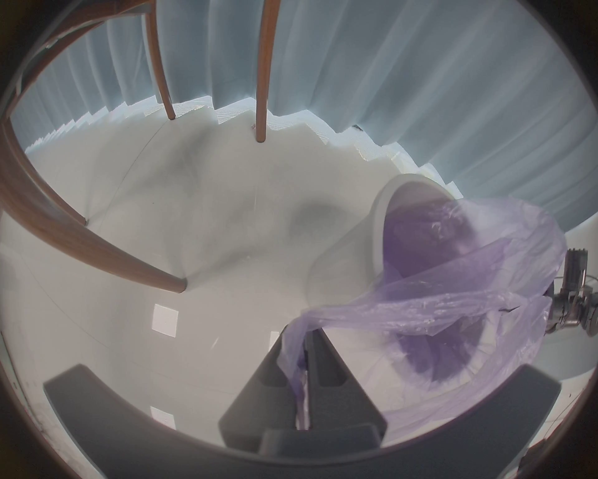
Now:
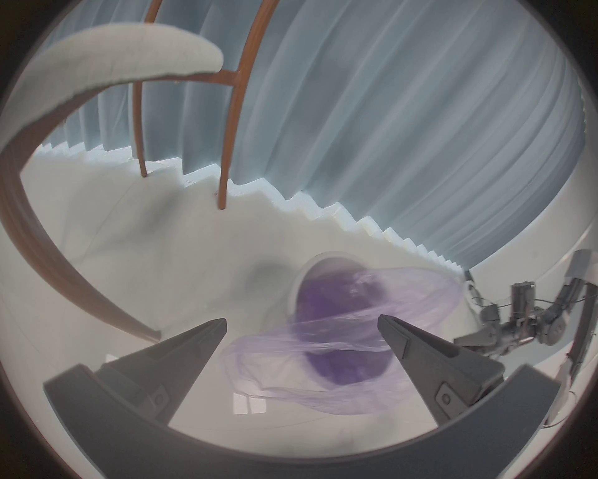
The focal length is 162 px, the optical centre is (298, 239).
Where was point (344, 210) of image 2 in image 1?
[405, 153]
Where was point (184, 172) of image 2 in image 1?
[215, 107]
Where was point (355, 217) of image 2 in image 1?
[417, 162]
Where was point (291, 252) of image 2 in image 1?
[344, 192]
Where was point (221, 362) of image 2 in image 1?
[256, 318]
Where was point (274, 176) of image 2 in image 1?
[322, 106]
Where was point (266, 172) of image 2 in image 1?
[311, 103]
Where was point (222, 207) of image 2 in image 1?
[262, 139]
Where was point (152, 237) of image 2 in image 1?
[181, 176]
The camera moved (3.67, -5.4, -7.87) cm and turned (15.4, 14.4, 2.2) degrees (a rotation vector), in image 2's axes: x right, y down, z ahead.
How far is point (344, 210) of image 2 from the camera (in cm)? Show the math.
Same point in image 1: (405, 153)
Lens distortion: too large to triangulate
Depth by eye: about 81.5 cm
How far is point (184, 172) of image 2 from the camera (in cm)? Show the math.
Same point in image 1: (215, 107)
Lens distortion: too large to triangulate
Depth by eye: about 47.7 cm
